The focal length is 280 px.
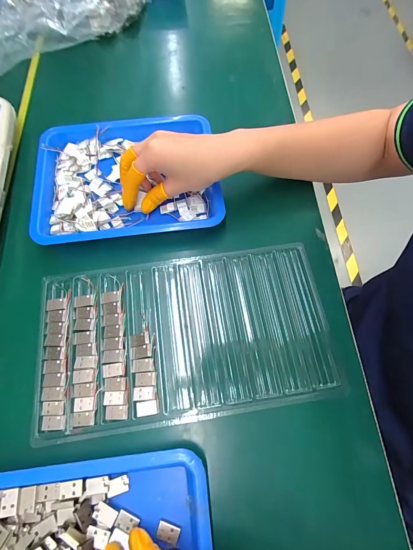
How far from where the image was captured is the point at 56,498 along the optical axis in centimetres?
22.9

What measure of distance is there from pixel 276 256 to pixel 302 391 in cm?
14.1

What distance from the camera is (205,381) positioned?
0.27 meters

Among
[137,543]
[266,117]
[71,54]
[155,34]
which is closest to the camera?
[137,543]

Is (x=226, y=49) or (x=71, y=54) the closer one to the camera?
(x=71, y=54)

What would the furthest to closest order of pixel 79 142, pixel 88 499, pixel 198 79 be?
pixel 198 79 > pixel 79 142 > pixel 88 499

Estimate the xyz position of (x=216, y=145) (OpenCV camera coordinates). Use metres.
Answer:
(0.010, -0.127, 0.276)

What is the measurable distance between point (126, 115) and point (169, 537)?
697mm

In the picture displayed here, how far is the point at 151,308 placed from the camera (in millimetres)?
299

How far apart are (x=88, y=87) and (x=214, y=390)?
1.876 ft

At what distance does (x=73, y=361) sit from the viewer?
0.893 feet

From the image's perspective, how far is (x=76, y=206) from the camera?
0.34m

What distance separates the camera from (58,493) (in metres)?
0.23

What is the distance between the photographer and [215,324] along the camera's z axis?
0.30 metres

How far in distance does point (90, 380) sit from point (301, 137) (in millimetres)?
326

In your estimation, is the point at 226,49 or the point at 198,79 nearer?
the point at 226,49

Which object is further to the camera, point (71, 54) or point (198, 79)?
point (198, 79)

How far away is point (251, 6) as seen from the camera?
0.50 m

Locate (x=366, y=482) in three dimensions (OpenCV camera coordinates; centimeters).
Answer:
(14.3, 18.6, 25.3)

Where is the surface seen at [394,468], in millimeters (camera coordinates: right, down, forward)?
(216, 222, 323)

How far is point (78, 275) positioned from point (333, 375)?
0.28m

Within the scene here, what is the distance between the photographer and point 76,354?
27.4 centimetres

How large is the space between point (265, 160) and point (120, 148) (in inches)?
7.69
